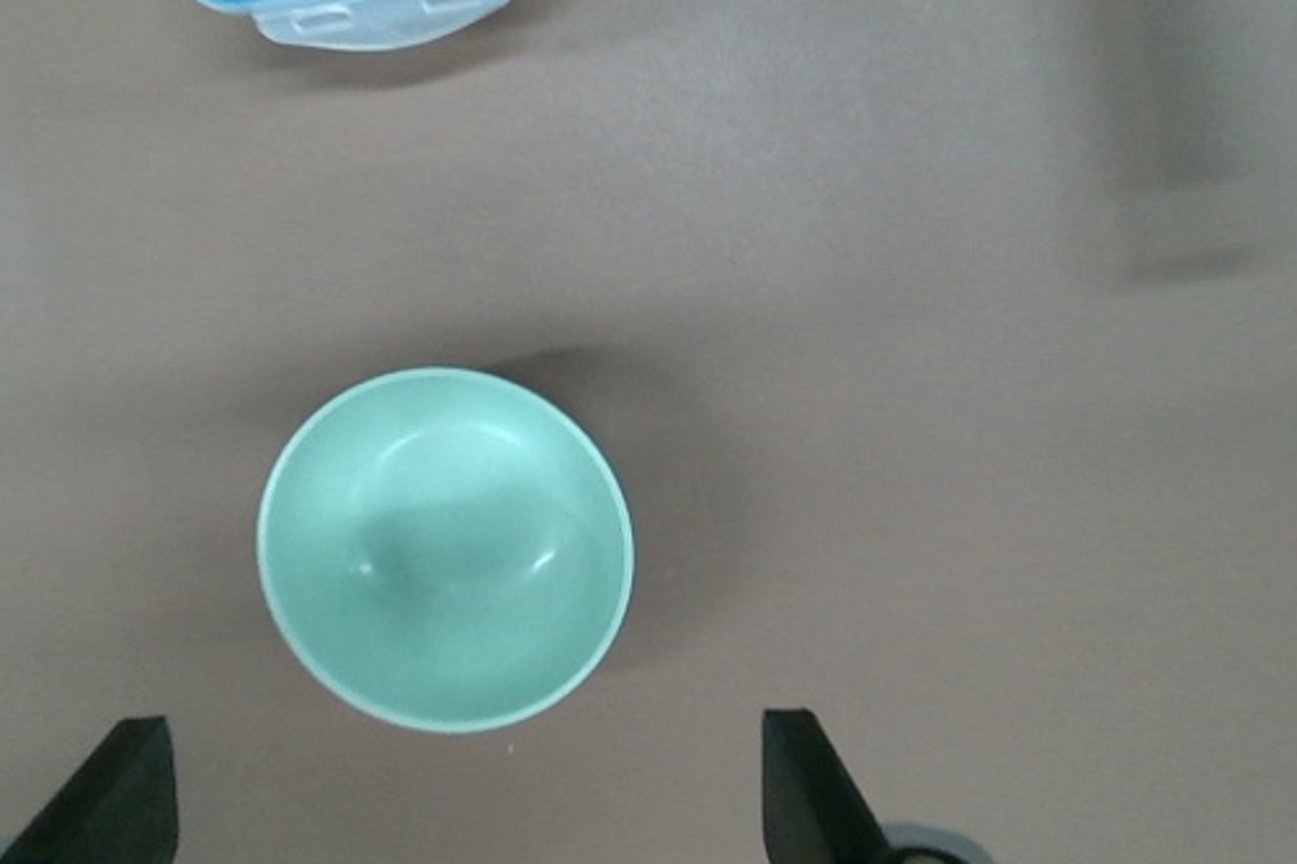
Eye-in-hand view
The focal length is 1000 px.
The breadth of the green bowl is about 5 inches.
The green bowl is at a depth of 16 inches.
